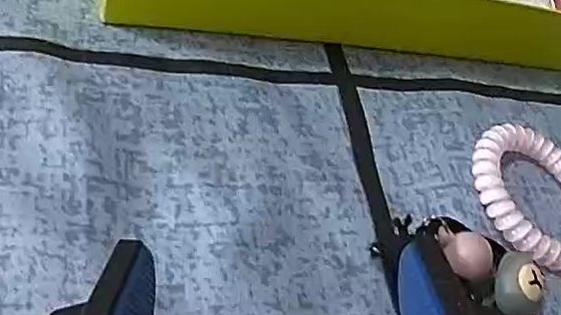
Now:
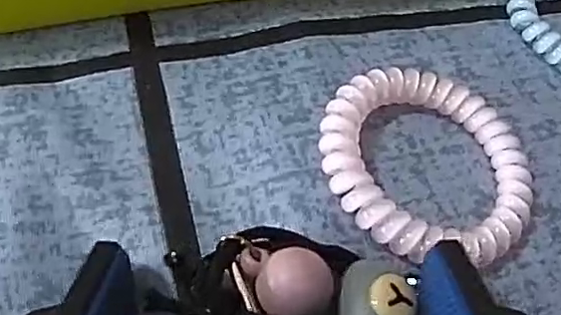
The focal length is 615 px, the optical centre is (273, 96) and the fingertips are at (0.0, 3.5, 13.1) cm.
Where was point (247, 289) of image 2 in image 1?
[443, 255]
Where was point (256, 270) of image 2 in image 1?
[447, 242]
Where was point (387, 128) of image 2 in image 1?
[508, 166]
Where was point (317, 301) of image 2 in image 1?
[486, 272]
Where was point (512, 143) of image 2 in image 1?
out of view
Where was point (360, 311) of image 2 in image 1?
[509, 286]
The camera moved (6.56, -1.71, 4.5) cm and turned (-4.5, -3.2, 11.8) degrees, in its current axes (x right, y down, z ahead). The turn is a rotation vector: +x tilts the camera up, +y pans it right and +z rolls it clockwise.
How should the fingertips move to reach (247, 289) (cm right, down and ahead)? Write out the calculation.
In image 1: (443, 255)
Lens distortion: large, but it has little effect on this depth
Without the rotation = (443, 255) rotated by (4.5, 3.2, -11.8) degrees = (502, 166)
Parallax in x = 502 - 247 = 255 px
Pixels from centre = 502 - 273 = 229 px
Depth = (focal length * move right - pixels from centre * move ahead) / parallax = (615 * 6.56 - 229 * 4.5) / 255 = (4034.4 - 1030.5) / 255 = 3003.9 / 255 = 11.8 cm
Right of the camera = (x - centre x) * depth / focal length = (247 - 273) * 11.8 / 615 = -0.5 cm
Down from the camera = (y - centre y) * depth / focal length = (289 - 96) * 11.8 / 615 = 3.7 cm
Offset = (right, down, depth) - fingertips = (-0.5, 3.7, 11.8) - (0.0, 3.5, 13.1) = (-0.5, 0.2, -1.3) cm
Between the fingers? yes
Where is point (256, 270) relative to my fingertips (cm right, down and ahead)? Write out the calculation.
In image 1: (447, 242)
Lens distortion: small
Without the rotation = (447, 242) rotated by (4.5, 3.2, -11.8) degrees = (504, 152)
Parallax in x = 504 - 256 = 248 px
Pixels from centre = 504 - 273 = 231 px
Depth = (focal length * move right - pixels from centre * move ahead) / parallax = (615 * 6.56 - 231 * 4.5) / 248 = (4034.4 - 1039.5) / 248 = 2994.9 / 248 = 12.1 cm
Right of the camera = (x - centre x) * depth / focal length = (256 - 273) * 12.1 / 615 = -0.3 cm
Down from the camera = (y - centre y) * depth / focal length = (270 - 96) * 12.1 / 615 = 3.4 cm
Offset = (right, down, depth) - fingertips = (-0.3, 3.4, 12.1) - (0.0, 3.5, 13.1) = (-0.3, -0.1, -1.0) cm
Between the fingers? yes
